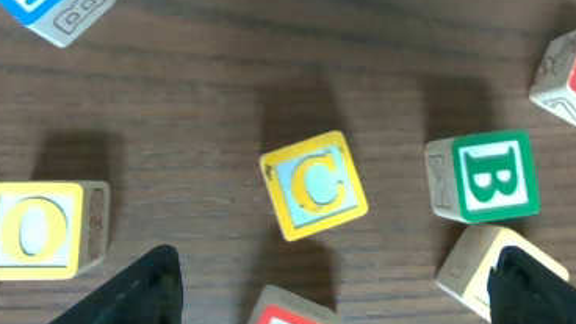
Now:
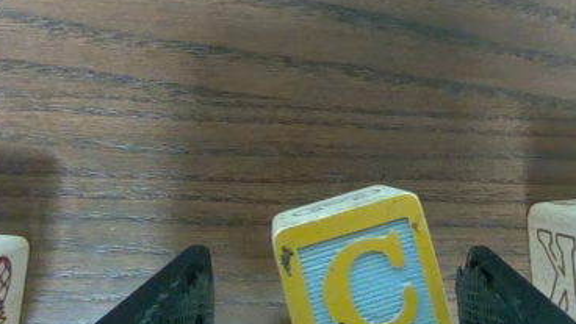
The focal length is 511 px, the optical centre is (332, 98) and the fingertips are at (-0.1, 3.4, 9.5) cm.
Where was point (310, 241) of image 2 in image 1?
[282, 160]
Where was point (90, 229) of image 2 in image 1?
[146, 175]
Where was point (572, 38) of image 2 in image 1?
[449, 36]
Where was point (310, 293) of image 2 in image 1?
[283, 189]
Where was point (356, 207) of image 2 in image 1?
[308, 141]
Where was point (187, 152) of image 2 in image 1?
[204, 124]
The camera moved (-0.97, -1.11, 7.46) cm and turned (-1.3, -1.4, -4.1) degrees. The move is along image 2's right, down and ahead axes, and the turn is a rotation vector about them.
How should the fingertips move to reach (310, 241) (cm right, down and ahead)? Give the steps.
Match in image 1: (282, 160)
Lens distortion: small
Corrected for the turn = (282, 160) rotated by (1.3, 1.4, 4.1) degrees = (291, 145)
Shift in y = 145 - 241 = -96 px
Pixels from centre = 145 - 98 = 47 px
Depth = (focal length * move down - pixels from centre * move ahead) / shift = (511 * (-1.11) - 47 * 7.46) / (-96) = (-567.21 - 350.62) / (-96) = -917.83 / (-96) = 9.6 cm
Right of the camera = (x - centre x) * depth / focal length = (310 - 332) * 9.6 / 511 = -0.4 cm
Down from the camera = (y - centre y) * depth / focal length = (241 - 98) * 9.6 / 511 = 2.7 cm
Offset = (right, down, depth) - fingertips = (-0.4, 2.7, 9.6) - (-0.1, 3.4, 9.5) = (-0.3, -0.7, 0.1) cm
Between the fingers? yes
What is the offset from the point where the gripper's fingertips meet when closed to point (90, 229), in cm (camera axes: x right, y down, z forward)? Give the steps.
Match in image 1: (146, 175)
Lens distortion: small
Corrected for the turn = (146, 175) rotated by (1.3, 1.4, 4.1) degrees = (156, 150)
Shift in y = 150 - 229 = -79 px
Pixels from centre = 150 - 98 = 52 px
Depth = (focal length * move down - pixels from centre * move ahead) / shift = (511 * (-1.11) - 52 * 7.46) / (-79) = (-567.21 - 387.92) / (-79) = -955.13 / (-79) = 12.1 cm
Right of the camera = (x - centre x) * depth / focal length = (90 - 332) * 12.1 / 511 = -5.7 cm
Down from the camera = (y - centre y) * depth / focal length = (229 - 98) * 12.1 / 511 = 3.1 cm
Offset = (right, down, depth) - fingertips = (-5.7, 3.1, 12.1) - (-0.1, 3.4, 9.5) = (-5.6, -0.3, 2.6) cm
Between the fingers? no
